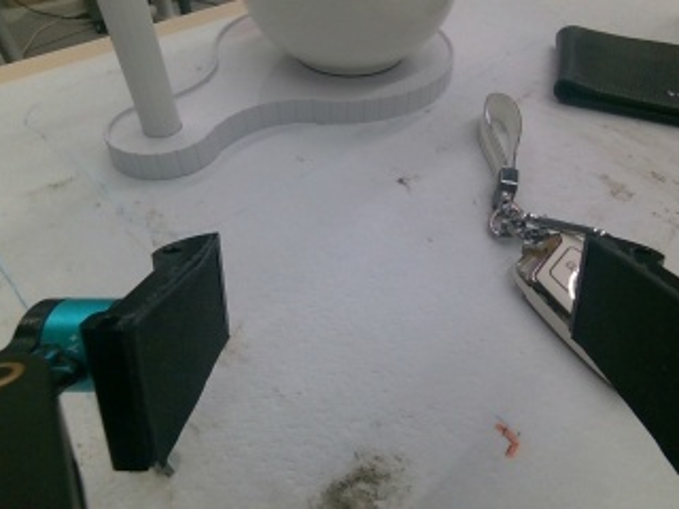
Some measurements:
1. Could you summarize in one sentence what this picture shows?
The picture shows a robotic gripper above a marked white work surface holding a key fob on a strap, a dark flat item, and a white base with a post and a rounded object.
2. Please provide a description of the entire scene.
Two black gripper fingers extend over a stained white surface, with a teal part visible beside the left one. A key fob with a pale strap lies partly behind the right finger, and a dark, flat item resembling a wallet or case is at the upper right. At the top, a rounded white object and an upright white post stand on a curved white base.
3. Estimate how far from the lens the spot at (x=71, y=376) is. [cm] Digits only.
7.4
4. Camera-wise, the spot at (x=493, y=124) or the fob at pixel (x=550, y=278), which is closer?
fob at pixel (x=550, y=278)
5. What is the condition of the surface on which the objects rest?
The objects rest on a white surface marked with dark smudges and stains.
6. Compare the depth of the spot at (x=266, y=240) and the spot at (x=334, y=471). Which is farther?
spot at (x=266, y=240)
7. How much farther than the spot at (x=310, y=372) is the spot at (x=355, y=202) from the camera in cm? Digits only.
6.3
